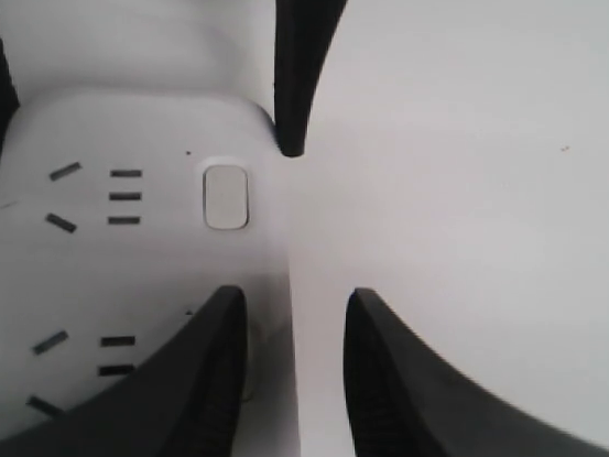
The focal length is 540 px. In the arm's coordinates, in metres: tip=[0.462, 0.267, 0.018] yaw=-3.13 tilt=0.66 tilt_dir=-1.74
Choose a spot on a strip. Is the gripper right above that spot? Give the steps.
Strip: pixel (61, 336)
Spot straight below the gripper: (290, 355)
Error right in the picture ≈ -0.050 m
Error up in the picture ≈ 0.004 m
Picture right, in the arm's axes = (cos(yaw), sin(yaw)) = (cos(-3.13), sin(-3.13)) = (-1.000, -0.012)
Picture up, in the arm's axes = (-sin(yaw), cos(yaw)) = (0.012, -1.000)
Move = error right · picture right + error up · picture up = -0.050 · (-1.000, -0.012) + 0.004 · (0.012, -1.000) = (0.050, -0.003) m
Target = tip + move = (0.462, 0.267) + (0.050, -0.003) = (0.512, 0.264) m
Distance to move = √(0.050² + (-0.003)²) = 0.050 m
Lined up (within 0.02 m)? 0.050 ≥ 0.02, so no
